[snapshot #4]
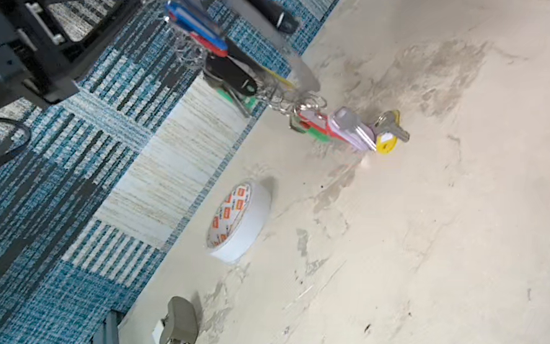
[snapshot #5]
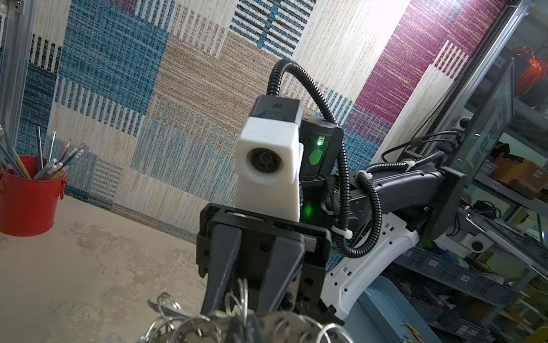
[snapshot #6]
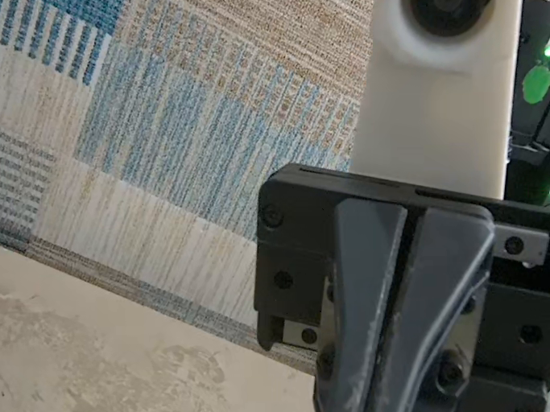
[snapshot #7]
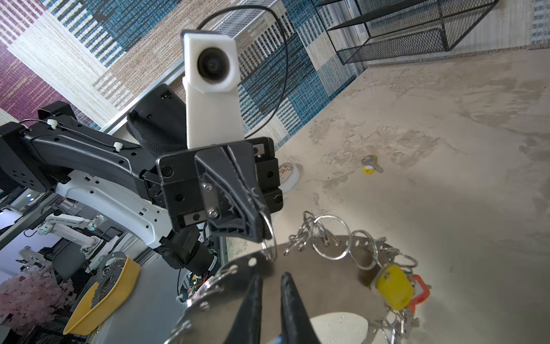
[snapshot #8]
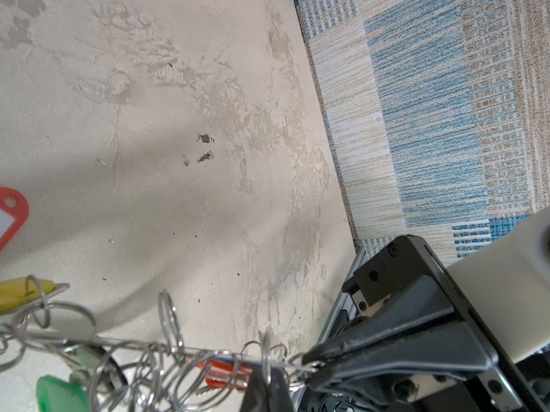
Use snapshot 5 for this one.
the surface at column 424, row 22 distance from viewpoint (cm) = 67
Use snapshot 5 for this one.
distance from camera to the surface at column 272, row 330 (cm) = 10
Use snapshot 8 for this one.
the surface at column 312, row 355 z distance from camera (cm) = 12
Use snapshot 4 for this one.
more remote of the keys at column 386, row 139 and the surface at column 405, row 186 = keys at column 386, row 139
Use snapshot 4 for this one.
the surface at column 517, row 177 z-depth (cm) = 24
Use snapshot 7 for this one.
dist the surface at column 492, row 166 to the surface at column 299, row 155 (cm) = 40
